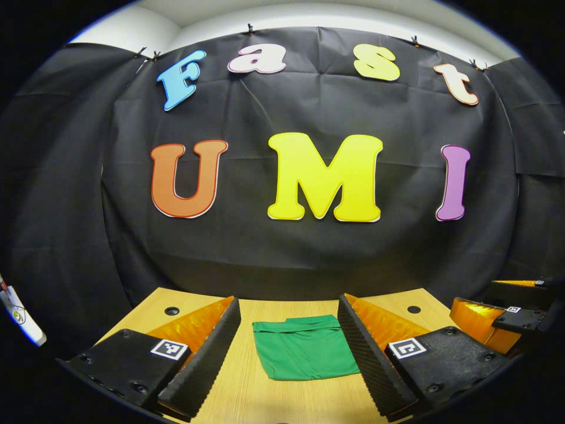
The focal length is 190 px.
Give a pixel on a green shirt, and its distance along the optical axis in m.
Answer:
(302,350), 0.309 m

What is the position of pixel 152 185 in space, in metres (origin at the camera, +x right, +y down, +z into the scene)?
(-0.391, -0.089, 0.462)

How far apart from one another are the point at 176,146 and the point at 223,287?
48.8 cm

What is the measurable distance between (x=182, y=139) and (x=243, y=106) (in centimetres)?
19.9

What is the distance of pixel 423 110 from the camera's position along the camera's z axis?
0.338 m

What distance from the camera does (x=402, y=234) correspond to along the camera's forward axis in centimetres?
43.1

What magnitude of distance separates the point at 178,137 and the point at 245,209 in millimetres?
312

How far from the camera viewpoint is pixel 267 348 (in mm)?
318

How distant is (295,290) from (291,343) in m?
0.195

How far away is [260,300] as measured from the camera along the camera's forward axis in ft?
1.725

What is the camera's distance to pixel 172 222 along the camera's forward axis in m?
0.481

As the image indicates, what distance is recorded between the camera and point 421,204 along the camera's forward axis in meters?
0.405

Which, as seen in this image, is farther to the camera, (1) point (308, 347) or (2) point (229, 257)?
(2) point (229, 257)

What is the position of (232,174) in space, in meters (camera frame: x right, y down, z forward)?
(-0.127, -0.106, 0.453)

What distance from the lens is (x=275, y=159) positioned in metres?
0.441

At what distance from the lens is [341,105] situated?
1.334ft

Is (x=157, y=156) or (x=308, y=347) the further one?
(x=157, y=156)

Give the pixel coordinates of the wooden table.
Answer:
(267, 395)
